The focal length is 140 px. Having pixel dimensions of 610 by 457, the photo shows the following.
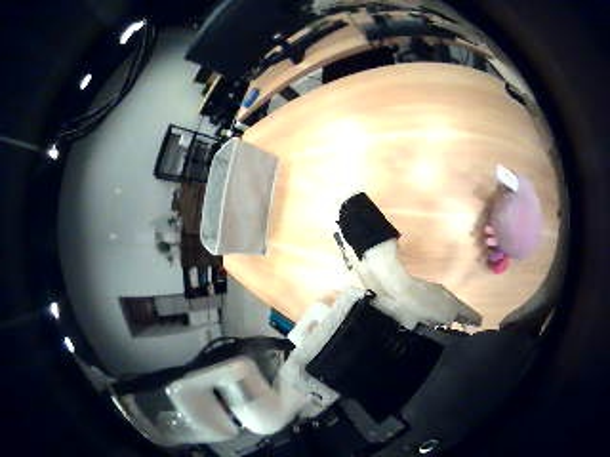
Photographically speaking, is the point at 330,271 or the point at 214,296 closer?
the point at 330,271

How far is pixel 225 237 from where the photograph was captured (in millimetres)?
356

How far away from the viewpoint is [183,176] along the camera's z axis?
5.773ft

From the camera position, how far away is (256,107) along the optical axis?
554mm

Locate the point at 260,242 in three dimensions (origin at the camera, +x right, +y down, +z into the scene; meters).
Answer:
(-0.139, 0.059, 0.447)

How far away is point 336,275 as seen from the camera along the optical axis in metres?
0.302

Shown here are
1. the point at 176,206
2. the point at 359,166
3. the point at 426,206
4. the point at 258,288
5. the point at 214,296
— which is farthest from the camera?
the point at 214,296

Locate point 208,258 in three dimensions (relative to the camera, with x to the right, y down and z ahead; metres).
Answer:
(-1.645, 0.586, 2.172)

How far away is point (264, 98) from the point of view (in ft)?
1.615

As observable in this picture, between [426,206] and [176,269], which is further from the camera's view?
[176,269]

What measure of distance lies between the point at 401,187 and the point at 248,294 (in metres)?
2.272

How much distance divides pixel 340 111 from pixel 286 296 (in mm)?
544

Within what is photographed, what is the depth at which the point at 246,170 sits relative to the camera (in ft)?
1.229

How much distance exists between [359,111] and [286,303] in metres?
0.561

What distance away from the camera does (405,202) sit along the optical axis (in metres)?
0.224

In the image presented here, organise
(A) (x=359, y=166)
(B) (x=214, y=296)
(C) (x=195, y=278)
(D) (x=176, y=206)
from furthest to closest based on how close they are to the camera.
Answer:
(B) (x=214, y=296), (C) (x=195, y=278), (D) (x=176, y=206), (A) (x=359, y=166)

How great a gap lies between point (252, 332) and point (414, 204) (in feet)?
8.525

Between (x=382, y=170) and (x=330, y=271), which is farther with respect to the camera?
(x=330, y=271)

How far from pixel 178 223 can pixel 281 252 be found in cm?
248.9

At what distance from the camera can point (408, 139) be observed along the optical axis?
21.5cm

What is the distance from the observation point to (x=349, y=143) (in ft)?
0.985

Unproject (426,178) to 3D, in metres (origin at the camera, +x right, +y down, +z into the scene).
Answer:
(0.219, -0.083, 0.199)

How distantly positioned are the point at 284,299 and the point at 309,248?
185 millimetres
